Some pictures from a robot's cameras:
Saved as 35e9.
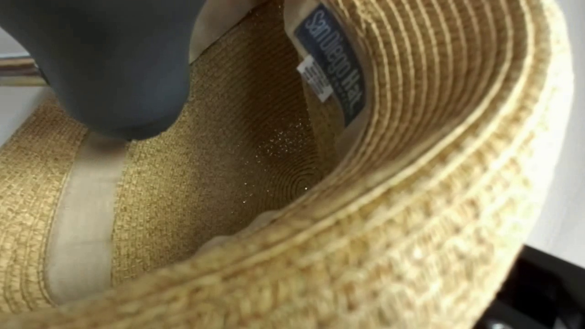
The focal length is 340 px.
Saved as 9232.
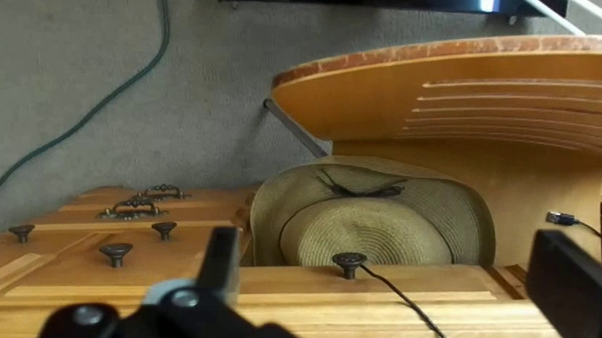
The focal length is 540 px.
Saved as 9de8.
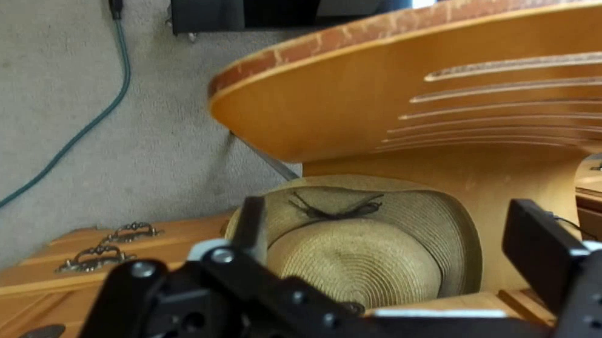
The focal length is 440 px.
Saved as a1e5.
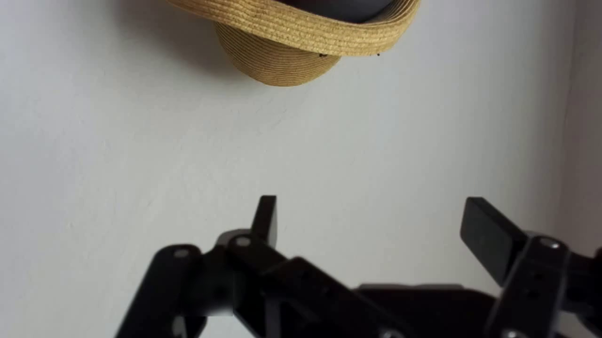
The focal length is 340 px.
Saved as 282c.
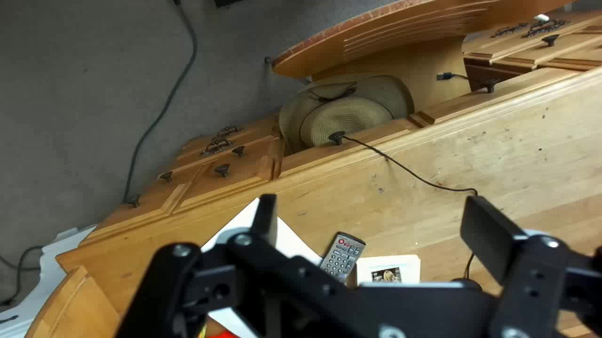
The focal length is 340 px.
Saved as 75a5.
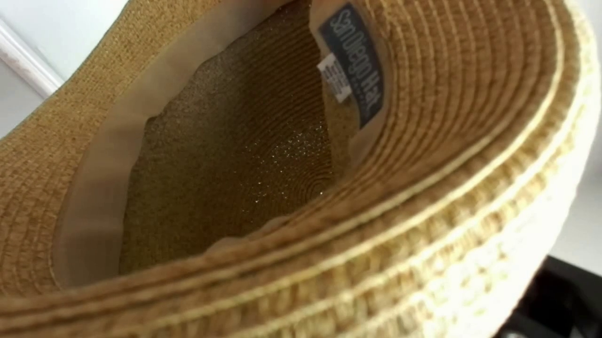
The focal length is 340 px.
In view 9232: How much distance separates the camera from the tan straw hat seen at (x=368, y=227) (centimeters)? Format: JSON {"value_cm": 63.2}
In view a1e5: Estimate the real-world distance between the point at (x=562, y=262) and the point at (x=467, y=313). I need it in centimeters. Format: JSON {"value_cm": 4.2}
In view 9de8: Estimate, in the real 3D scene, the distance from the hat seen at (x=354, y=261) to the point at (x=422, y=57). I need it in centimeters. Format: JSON {"value_cm": 32.4}
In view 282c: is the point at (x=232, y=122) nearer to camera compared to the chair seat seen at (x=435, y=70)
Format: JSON {"value": false}
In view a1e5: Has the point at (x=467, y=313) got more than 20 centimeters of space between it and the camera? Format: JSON {"value": false}
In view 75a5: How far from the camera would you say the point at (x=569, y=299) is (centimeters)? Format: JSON {"value_cm": 9.4}
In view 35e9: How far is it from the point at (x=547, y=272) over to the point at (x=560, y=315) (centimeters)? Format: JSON {"value_cm": 1.1}
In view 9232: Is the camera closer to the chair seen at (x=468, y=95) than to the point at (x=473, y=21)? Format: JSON {"value": true}
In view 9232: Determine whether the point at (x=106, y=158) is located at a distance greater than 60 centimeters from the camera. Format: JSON {"value": true}
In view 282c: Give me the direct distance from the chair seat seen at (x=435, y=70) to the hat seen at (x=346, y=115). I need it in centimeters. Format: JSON {"value_cm": 25.5}
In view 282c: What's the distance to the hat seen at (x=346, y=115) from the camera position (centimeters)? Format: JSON {"value_cm": 74.4}
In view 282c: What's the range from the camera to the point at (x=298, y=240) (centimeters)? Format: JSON {"value_cm": 56.6}
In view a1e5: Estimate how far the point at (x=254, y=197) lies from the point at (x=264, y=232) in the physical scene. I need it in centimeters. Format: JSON {"value_cm": 41.2}
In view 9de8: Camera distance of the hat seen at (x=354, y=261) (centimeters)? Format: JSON {"value_cm": 47.1}
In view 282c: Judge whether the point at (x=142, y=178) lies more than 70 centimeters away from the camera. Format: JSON {"value": true}
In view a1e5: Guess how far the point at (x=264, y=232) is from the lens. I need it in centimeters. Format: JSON {"value_cm": 12.6}
